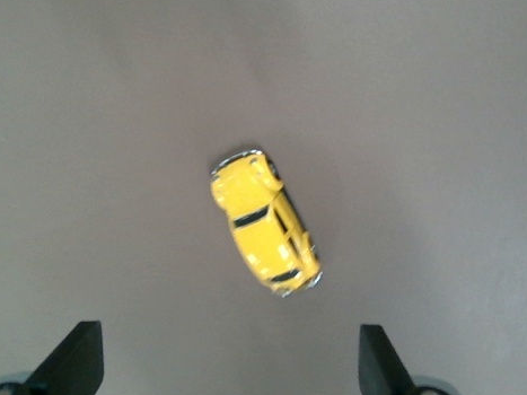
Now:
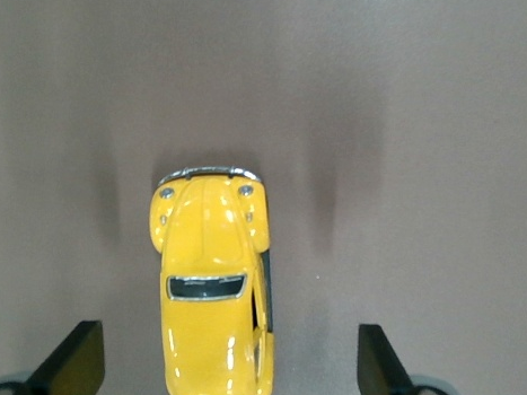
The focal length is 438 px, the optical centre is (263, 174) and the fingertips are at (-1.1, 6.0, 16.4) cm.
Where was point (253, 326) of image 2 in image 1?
[283, 230]
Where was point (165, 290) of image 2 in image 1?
[232, 227]
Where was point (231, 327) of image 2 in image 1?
[270, 234]
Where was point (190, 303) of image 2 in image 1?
[245, 228]
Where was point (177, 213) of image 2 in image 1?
[225, 186]
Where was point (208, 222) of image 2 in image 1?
[240, 185]
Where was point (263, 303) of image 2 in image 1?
[285, 217]
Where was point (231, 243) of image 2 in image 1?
[256, 191]
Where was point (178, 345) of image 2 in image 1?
[250, 252]
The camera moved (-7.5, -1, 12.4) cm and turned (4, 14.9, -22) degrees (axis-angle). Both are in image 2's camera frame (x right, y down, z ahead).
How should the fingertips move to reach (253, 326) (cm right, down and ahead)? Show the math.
In image 1: (283, 230)
Lens distortion: small
With the camera's turn undone = (283, 230) rotated by (-4, -14.9, 22) degrees = (140, 244)
Parallax in x = 140 - 253 = -113 px
Pixels from centre = 140 - 263 = -123 px
Depth = (focal length × move right - pixels from centre × move ahead) / parallax = (438 × (-7.5) - (-123) × 12.4) / (-113) = (-3285 - (-1525.2)) / (-113) = -1759.8 / (-113) = 15.6 cm
Right of the camera = (x - centre x) × depth / focal length = (253 - 263) × 15.6 / 438 = -0.4 cm
Down from the camera = (y - centre y) × depth / focal length = (326 - 174) × 15.6 / 438 = 5.4 cm
From the fingertips = (right, down, depth) - fingertips = (-0.4, 5.4, 15.6) - (-1.1, 6.0, 16.4) = (0.7, -0.6, -0.8) cm
Would the fingertips close on that exact spot? yes
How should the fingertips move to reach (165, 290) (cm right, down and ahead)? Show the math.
In image 1: (232, 227)
Lens distortion: small
With the camera's turn undone = (232, 227) rotated by (-4, -14.9, 22) degrees = (89, 223)
Parallax in x = 89 - 165 = -76 px
Pixels from centre = 89 - 263 = -174 px
Depth = (focal length × move right - pixels from centre × move ahead) / parallax = (438 × (-7.5) - (-174) × 12.4) / (-76) = (-3285 - (-2157.6)) / (-76) = -1127.4 / (-76) = 14.8 cm
Right of the camera = (x - centre x) × depth / focal length = (165 - 263) × 14.8 / 438 = -3.3 cm
Down from the camera = (y - centre y) × depth / focal length = (290 - 174) × 14.8 / 438 = 3.9 cm
From the fingertips = (right, down, depth) - fingertips = (-3.3, 3.9, 14.8) - (-1.1, 6.0, 16.4) = (-2.2, -2.1, -1.6) cm
Would the fingertips close on that exact spot? no
